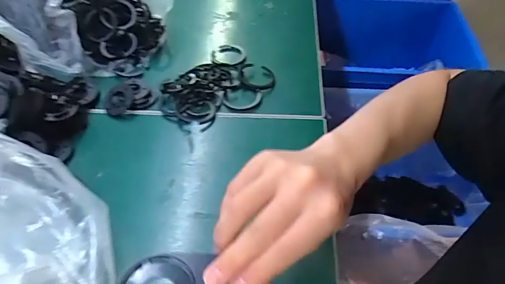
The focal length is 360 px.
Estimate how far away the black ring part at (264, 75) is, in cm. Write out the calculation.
Endpoints: (239, 77), (275, 77)
Real size ~ 4.9 cm
Size in the image = 275 - 239 = 36 px
Distance = focal length * real size / size in the image = 360 * 4.9 / 36 = 49.0 cm
